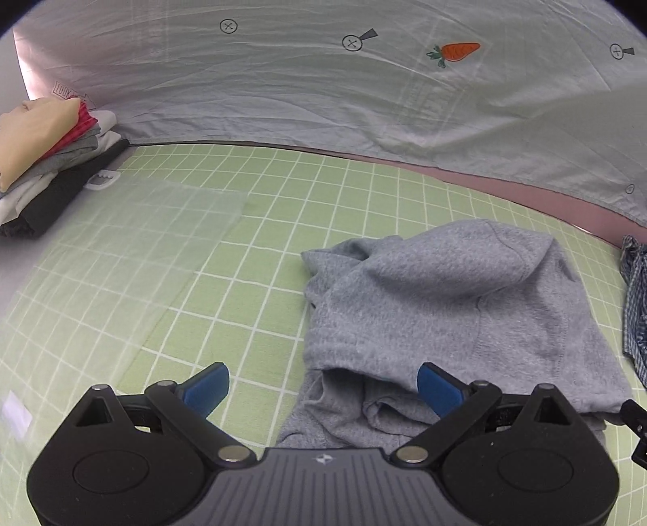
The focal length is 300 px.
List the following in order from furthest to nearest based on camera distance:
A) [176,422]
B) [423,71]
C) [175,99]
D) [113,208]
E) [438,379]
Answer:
[175,99] > [113,208] > [423,71] > [438,379] > [176,422]

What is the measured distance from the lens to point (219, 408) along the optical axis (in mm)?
214

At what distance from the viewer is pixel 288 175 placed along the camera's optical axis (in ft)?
1.319

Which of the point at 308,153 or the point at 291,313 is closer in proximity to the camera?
the point at 291,313

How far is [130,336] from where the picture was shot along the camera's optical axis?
242 millimetres

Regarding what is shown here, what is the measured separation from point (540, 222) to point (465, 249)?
32.8 cm

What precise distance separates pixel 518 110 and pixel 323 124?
0.308m

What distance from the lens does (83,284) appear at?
10.71 inches

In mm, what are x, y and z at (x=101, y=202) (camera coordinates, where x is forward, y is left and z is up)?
(361, 345, 144)

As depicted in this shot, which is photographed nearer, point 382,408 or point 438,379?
point 438,379

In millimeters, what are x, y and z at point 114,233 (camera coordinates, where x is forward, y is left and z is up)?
(321, 273, 80)

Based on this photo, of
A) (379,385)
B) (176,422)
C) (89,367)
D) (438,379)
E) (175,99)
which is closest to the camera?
(176,422)

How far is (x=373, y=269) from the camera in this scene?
19.9 centimetres

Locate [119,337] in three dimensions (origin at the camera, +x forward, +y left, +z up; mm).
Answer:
(240, 195, -41)

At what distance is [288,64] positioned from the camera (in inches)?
14.00

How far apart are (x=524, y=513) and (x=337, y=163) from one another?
0.462 m

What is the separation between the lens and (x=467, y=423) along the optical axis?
0.234 ft

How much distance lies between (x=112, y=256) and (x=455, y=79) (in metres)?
0.503

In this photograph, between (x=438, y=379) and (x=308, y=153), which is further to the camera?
(x=308, y=153)

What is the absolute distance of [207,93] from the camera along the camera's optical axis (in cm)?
40.9

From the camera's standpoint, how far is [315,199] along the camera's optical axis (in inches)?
14.57

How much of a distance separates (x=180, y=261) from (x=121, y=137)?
430 mm

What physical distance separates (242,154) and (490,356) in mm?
441
